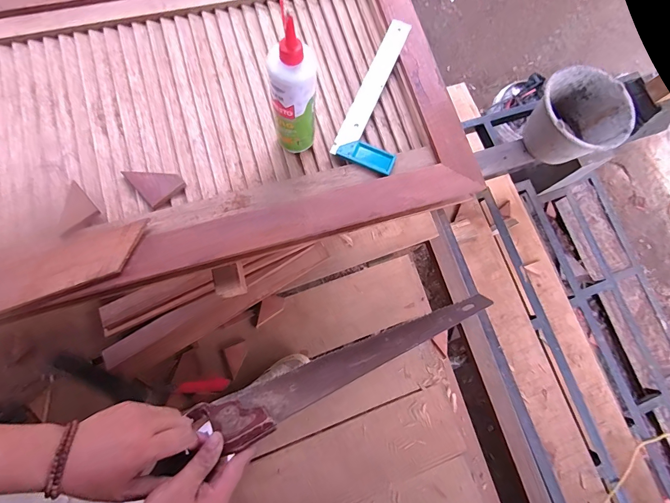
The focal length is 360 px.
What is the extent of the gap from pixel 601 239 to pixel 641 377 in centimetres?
65.2

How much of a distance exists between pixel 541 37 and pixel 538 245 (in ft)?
4.303

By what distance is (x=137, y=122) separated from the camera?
62.2cm

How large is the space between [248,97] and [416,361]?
2.709ft

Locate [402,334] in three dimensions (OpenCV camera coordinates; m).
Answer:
(0.089, 0.110, 0.471)

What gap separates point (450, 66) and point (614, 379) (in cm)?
177.8

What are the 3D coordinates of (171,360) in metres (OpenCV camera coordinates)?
(-0.447, 0.297, 0.977)

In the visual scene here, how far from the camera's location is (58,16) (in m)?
0.637

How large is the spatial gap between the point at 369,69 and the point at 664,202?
78.70 inches

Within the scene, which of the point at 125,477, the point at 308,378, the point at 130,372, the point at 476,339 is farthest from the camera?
the point at 476,339

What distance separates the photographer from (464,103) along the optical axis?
1612 millimetres

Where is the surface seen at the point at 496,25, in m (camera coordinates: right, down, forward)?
(0.919, -1.283, 2.034)

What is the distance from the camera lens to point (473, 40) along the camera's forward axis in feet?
6.668

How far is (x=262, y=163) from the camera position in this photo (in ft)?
2.073

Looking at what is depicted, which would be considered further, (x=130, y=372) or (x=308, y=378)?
(x=130, y=372)

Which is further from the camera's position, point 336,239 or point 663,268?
point 663,268

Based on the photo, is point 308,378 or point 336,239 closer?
point 308,378

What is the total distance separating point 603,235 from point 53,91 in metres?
2.178

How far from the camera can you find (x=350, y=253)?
44.21 inches

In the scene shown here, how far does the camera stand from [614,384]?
1630 millimetres

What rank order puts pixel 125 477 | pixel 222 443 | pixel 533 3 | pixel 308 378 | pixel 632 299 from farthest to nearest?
pixel 533 3 → pixel 632 299 → pixel 308 378 → pixel 222 443 → pixel 125 477

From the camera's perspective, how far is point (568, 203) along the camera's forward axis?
182.2 centimetres

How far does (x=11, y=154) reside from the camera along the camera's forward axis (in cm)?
58.1
